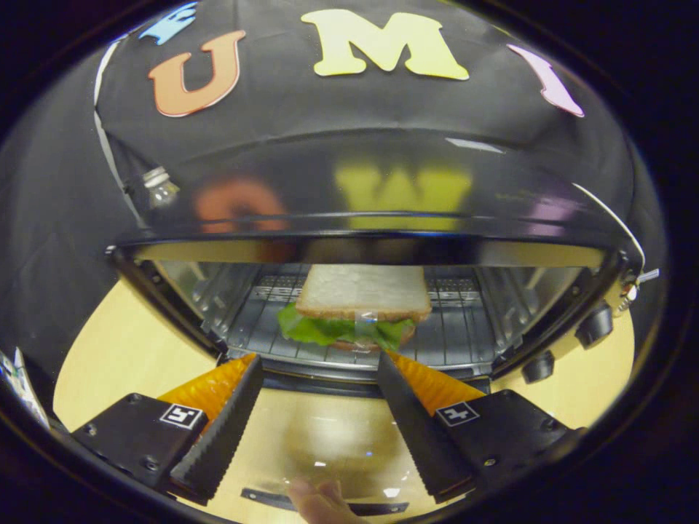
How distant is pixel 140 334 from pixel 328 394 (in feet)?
1.077

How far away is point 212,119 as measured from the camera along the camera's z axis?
1.105 feet

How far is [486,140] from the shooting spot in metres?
0.416

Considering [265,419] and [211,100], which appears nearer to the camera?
[265,419]

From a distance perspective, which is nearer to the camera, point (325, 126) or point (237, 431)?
point (237, 431)

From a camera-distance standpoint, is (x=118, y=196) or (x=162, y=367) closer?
(x=162, y=367)

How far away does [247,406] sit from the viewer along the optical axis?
8.8 cm

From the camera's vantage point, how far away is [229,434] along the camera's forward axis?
5.9 cm

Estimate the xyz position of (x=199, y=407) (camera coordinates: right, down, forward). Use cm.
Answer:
(-5.8, 6.8, 6.3)

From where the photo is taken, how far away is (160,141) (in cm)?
32.3

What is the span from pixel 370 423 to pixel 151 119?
717mm

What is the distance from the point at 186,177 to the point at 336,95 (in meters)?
0.380

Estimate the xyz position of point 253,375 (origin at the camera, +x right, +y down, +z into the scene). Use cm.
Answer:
(-5.0, 7.1, 10.6)

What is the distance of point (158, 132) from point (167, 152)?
70 millimetres

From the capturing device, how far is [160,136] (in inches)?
12.42

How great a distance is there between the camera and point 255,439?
157mm

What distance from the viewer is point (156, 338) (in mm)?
249

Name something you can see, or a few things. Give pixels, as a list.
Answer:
- open electric oven [366, 240]
- sandwich [362, 306]
